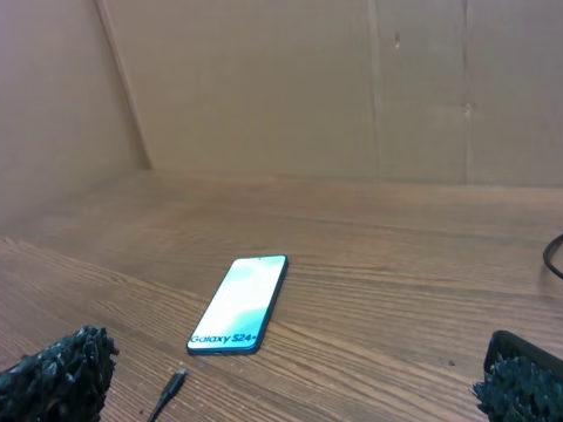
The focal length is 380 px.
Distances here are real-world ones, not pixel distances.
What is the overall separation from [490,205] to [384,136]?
0.697ft

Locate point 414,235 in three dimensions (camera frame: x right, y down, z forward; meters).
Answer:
(0.173, 0.031, 0.483)

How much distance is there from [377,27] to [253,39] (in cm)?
24.9

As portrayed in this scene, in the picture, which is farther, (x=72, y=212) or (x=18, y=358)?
(x=72, y=212)

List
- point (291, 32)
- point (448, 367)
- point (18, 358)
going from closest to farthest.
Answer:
1. point (448, 367)
2. point (18, 358)
3. point (291, 32)

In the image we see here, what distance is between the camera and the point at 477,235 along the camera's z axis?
451mm

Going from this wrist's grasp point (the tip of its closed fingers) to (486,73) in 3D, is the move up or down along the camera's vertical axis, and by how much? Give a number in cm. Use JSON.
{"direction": "up", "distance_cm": 22.8}

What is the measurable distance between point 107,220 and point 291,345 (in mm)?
572

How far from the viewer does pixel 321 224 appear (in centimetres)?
56.7

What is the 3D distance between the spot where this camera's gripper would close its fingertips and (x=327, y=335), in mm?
279

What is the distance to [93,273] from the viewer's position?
1.919 feet

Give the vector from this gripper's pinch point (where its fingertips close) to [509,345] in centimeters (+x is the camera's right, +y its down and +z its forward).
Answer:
(4.7, -0.4, -1.2)

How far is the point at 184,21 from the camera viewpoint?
0.807 metres

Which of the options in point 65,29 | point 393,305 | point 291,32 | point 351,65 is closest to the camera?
point 393,305

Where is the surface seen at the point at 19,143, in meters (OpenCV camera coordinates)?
(-0.603, -0.156, 0.903)

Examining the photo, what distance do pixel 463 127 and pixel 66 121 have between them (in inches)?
36.27

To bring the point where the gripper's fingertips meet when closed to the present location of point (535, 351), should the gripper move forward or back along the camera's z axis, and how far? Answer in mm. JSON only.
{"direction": "back", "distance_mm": 19}

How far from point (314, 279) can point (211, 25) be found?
0.584 m

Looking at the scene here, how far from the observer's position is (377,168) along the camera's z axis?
0.674 metres

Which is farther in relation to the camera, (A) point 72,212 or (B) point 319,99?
(A) point 72,212

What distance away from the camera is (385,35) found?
22.61 inches

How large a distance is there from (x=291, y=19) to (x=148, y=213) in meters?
0.456

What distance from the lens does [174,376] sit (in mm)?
348

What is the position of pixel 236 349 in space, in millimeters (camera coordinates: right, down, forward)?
(-42, 131, 360)

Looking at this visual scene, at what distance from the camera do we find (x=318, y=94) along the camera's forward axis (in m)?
0.686

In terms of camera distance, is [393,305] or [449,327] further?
[393,305]

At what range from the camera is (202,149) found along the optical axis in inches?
36.88
